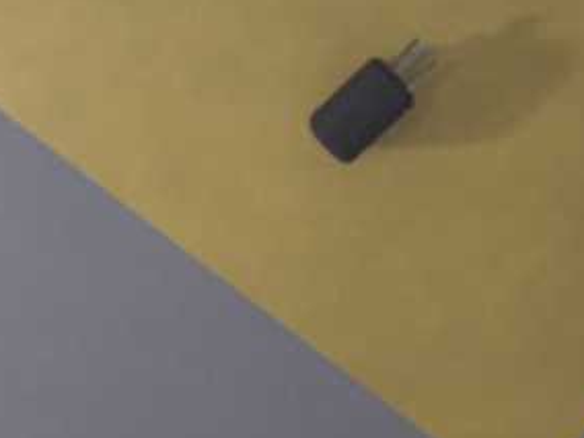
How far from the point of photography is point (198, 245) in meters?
0.36

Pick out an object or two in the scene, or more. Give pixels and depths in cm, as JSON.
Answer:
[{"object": "plug", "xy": [367, 105], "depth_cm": 29.6}]

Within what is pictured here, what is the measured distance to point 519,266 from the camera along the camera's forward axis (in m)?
0.35

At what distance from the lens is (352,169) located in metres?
0.34

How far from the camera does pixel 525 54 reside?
315 millimetres

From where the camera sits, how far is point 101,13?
328mm

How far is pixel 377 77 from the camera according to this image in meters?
0.29

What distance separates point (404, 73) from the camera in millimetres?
311
